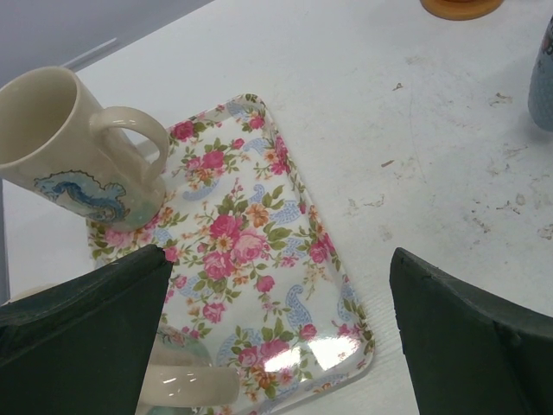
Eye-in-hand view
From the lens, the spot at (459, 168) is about 32.3 centimeters away.
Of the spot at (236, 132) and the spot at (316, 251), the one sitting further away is the spot at (236, 132).
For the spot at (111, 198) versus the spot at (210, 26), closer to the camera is the spot at (111, 198).
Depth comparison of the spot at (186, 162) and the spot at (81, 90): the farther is the spot at (186, 162).
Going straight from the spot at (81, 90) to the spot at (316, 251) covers 21.9 centimeters.
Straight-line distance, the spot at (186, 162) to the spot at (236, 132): 6.2 centimeters.
